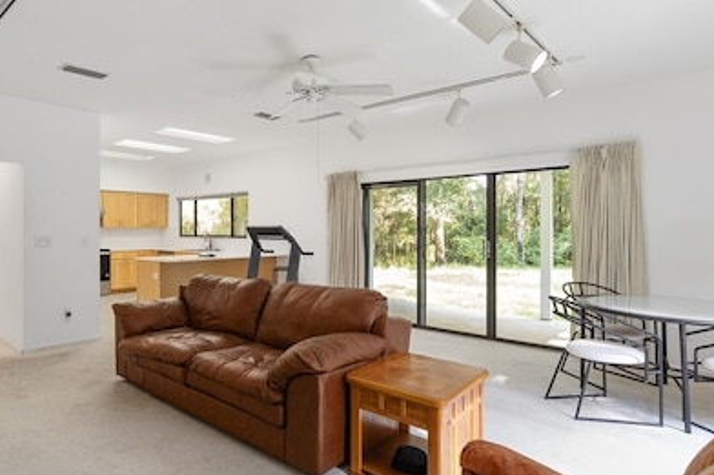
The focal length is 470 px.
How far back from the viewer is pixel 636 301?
4329 millimetres

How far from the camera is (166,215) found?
31.0ft

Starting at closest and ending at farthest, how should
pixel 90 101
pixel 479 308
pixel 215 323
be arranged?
pixel 215 323 → pixel 90 101 → pixel 479 308

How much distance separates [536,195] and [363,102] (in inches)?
84.5

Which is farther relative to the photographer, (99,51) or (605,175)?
(605,175)

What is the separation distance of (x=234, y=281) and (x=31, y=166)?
261cm

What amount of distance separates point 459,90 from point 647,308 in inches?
91.6

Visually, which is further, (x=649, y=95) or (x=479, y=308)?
(x=479, y=308)

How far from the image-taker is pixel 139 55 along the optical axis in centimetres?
334

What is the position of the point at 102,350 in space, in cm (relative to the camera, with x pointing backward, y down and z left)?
(-460, 120, 270)

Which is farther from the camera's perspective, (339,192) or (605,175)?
(339,192)

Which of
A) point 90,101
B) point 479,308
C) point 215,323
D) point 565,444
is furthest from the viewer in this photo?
point 479,308

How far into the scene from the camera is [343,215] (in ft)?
21.9

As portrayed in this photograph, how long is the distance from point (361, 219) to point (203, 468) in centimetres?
447

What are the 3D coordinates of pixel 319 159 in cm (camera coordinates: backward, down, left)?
(-697, -117, 62)

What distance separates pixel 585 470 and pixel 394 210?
13.5 ft

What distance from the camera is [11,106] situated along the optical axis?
4.17m

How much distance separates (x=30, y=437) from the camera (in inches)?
103

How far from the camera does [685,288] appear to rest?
4.80 meters

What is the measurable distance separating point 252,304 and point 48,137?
3.05 meters

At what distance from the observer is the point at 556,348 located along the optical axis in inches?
214

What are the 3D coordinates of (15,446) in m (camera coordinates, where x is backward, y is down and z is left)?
(-2.50, 1.25, 2.03)

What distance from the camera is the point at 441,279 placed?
6.27m
